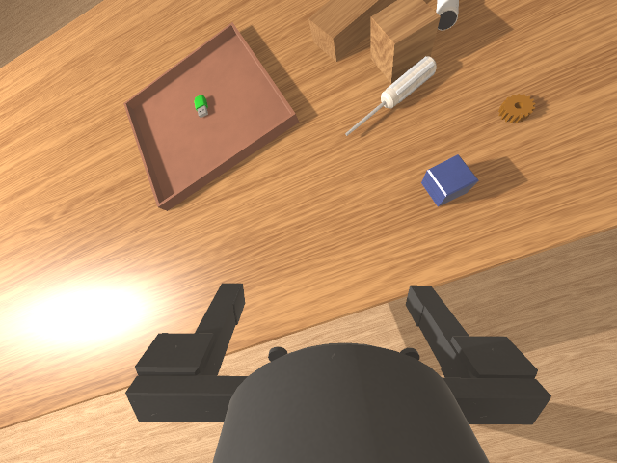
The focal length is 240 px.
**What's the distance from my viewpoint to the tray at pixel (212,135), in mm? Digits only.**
309

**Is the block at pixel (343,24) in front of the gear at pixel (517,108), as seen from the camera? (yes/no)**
no

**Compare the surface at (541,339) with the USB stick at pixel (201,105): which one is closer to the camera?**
USB stick at pixel (201,105)

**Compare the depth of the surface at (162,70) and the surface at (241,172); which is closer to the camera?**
surface at (241,172)

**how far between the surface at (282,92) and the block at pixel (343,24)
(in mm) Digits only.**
96

